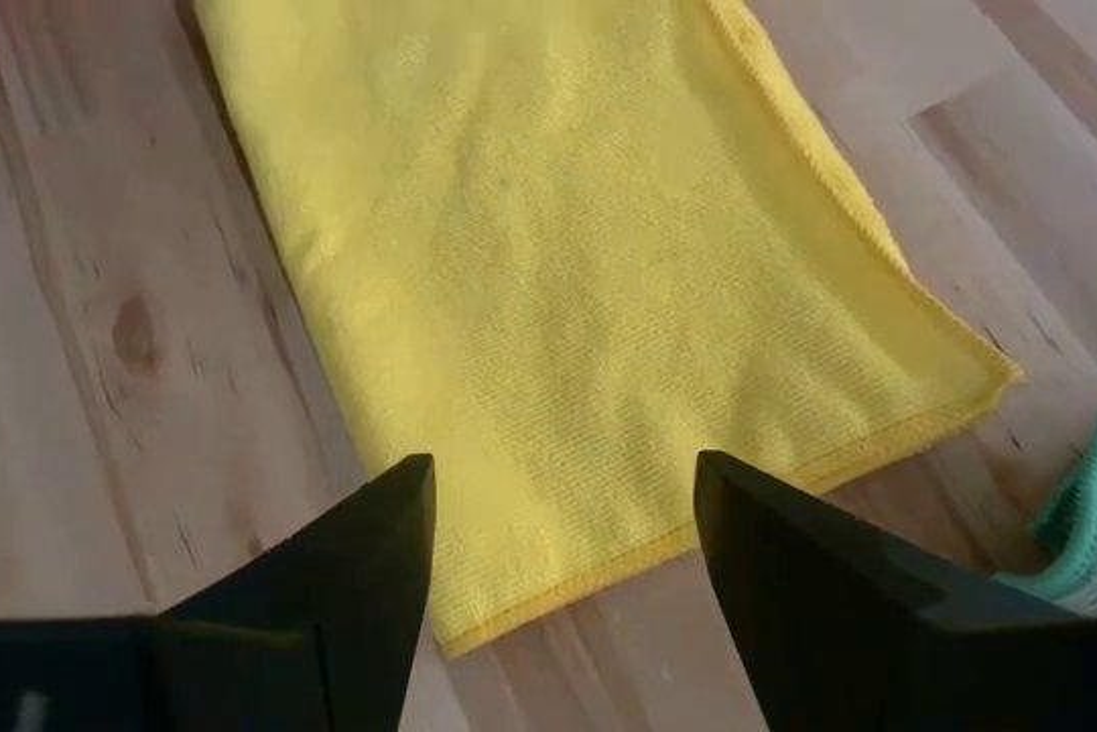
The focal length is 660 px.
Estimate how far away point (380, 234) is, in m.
0.251
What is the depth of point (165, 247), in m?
0.267
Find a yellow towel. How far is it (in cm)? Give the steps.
Location: (608, 291)
Endpoints: (313, 335), (808, 114)
Size in pixels = √((808 − 313)² + (335 − 114)²) = 542 px
Actual size ≈ 19.4 cm
Depth = focal length × actual size ÷ size in pixels = 660 × 19.4 ÷ 542 = 23.6 cm
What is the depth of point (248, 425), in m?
0.243
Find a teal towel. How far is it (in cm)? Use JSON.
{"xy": [1091, 525], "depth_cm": 15.4}
